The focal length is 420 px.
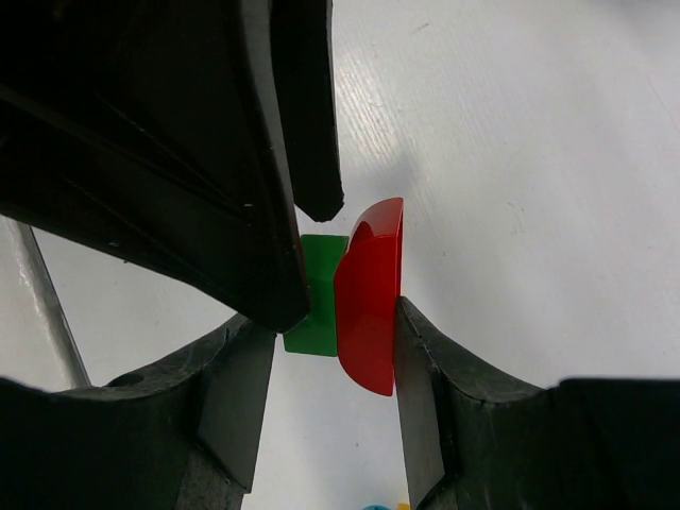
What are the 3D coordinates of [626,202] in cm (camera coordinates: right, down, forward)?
(21.7, -3.9, 32.2)

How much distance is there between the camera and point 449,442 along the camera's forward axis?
0.203ft

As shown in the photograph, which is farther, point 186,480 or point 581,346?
point 581,346

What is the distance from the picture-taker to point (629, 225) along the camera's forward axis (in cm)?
32.2

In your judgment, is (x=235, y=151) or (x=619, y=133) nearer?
(x=235, y=151)

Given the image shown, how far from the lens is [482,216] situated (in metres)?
0.332

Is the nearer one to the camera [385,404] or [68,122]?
[68,122]

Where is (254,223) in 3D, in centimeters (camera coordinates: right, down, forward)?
(-2.0, -0.6, 9.0)

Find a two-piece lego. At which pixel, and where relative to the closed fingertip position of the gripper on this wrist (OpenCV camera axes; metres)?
(367, 298), offset (0.011, -0.004, -0.018)

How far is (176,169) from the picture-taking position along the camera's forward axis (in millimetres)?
82

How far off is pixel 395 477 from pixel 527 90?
0.327 meters

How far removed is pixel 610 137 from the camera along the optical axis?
325mm

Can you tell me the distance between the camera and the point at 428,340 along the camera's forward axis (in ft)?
0.329

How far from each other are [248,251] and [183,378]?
0.031 metres

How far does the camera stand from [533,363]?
325 millimetres

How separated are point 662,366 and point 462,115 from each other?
0.248m

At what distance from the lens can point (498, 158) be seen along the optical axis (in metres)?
0.332

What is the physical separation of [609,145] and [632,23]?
0.321ft
